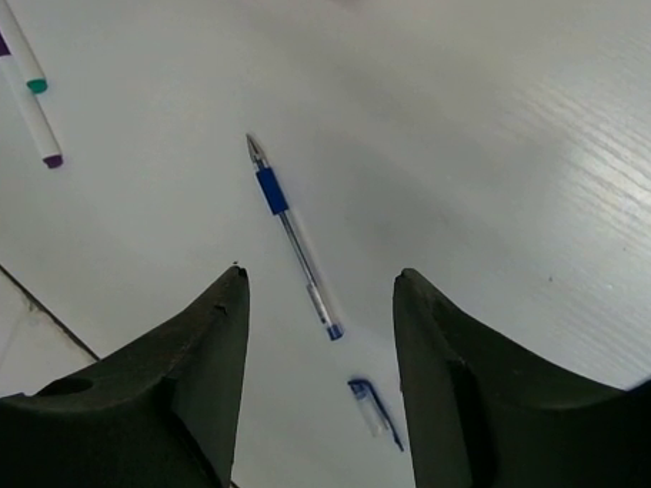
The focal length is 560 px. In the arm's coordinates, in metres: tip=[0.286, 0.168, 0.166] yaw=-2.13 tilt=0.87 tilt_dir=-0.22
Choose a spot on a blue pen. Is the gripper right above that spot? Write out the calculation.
Blue pen: at (290, 231)
Where the gripper would land: (441, 221)
Gap right in the picture ≈ -0.093 m
Gap up in the picture ≈ -0.008 m
Picture right, in the arm's axes = (cos(yaw), sin(yaw)) = (cos(-2.13), sin(-2.13)) = (-0.531, -0.848)
Picture up, in the arm's axes = (-sin(yaw), cos(yaw)) = (0.848, -0.531)
Move = gap right * picture right + gap up * picture up = -0.093 * (-0.531, -0.848) + (-0.008) * (0.848, -0.531) = (0.043, 0.083) m
New position = tip + move = (0.286, 0.168) + (0.043, 0.083) = (0.329, 0.251) m
Length of the move = sqrt(0.043^2 + 0.083^2) = 0.093 m
Lined up (within 0.02 m)? 0.093 >= 0.02, so no
